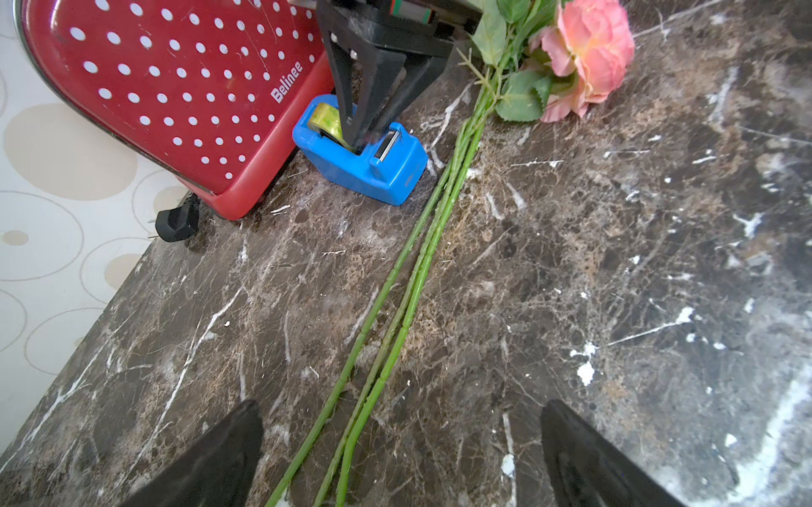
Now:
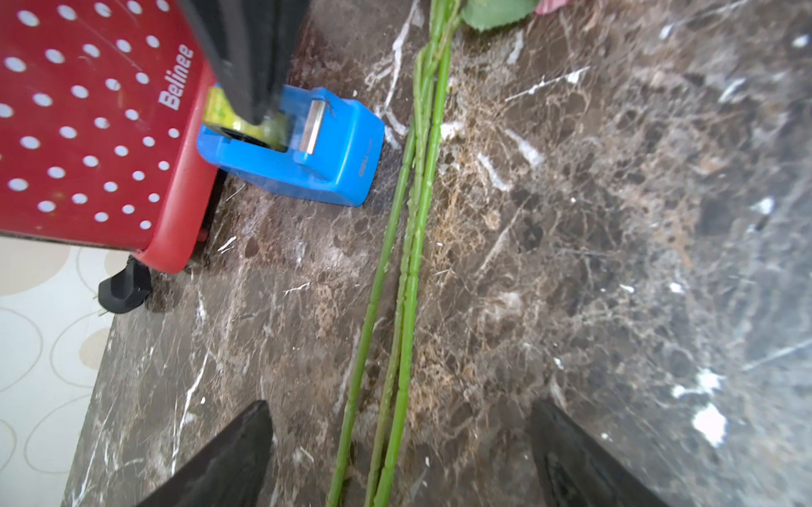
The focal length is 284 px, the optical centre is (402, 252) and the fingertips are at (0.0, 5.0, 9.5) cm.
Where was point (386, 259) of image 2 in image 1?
[410, 243]
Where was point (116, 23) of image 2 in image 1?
[265, 38]
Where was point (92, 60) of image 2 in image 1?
[242, 57]
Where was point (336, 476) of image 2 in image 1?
[336, 387]
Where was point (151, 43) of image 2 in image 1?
[280, 56]
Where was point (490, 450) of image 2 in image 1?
[454, 378]
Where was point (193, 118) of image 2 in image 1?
[287, 112]
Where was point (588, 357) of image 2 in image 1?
[527, 327]
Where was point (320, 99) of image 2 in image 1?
[396, 129]
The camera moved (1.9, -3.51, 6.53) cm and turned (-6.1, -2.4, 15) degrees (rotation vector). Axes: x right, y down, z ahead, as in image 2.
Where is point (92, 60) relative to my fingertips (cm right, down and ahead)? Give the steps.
Match in image 1: (242, 57)
Lens distortion: small
Corrected for the turn = (242, 57) rotated by (6.1, 2.4, -15) degrees = (196, 66)
Parallax in x = 196 - 92 = 104 px
Pixels from centre = 196 - 402 = -206 px
Depth = (focal length * move right - pixels from centre * move ahead) / parallax = (284 * 1.9 - (-206) * 6.53) / 104 = (539.6 - (-1345.18)) / 104 = 1884.78 / 104 = 18.1 cm
Right of the camera ≈ -19.9 cm
Down from the camera ≈ -11.5 cm
From the fingertips = (right, down, depth) - fingertips = (-19.9, -11.5, 18.1) - (0.0, 5.0, 9.5) = (-19.9, -16.5, 8.6) cm
Between the fingers? no
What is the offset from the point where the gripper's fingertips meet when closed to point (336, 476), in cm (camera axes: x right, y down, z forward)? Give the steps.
Match in image 1: (336, 387)
Lens distortion: small
Corrected for the turn = (336, 387) rotated by (6.1, 2.4, -15) degrees = (382, 361)
Parallax in y = 361 - 476 = -115 px
Pixels from centre = 361 - 252 = 109 px
Depth = (focal length * move down - pixels from centre * move ahead) / parallax = (284 * (-3.51) - 109 * 6.53) / (-115) = (-996.84 - 711.77) / (-115) = -1708.61 / (-115) = 14.9 cm
Right of the camera ≈ -3.5 cm
Down from the camera ≈ 11.0 cm
From the fingertips = (right, down, depth) - fingertips = (-3.5, 11.0, 14.9) - (0.0, 5.0, 9.5) = (-3.5, 6.0, 5.4) cm
Between the fingers? no
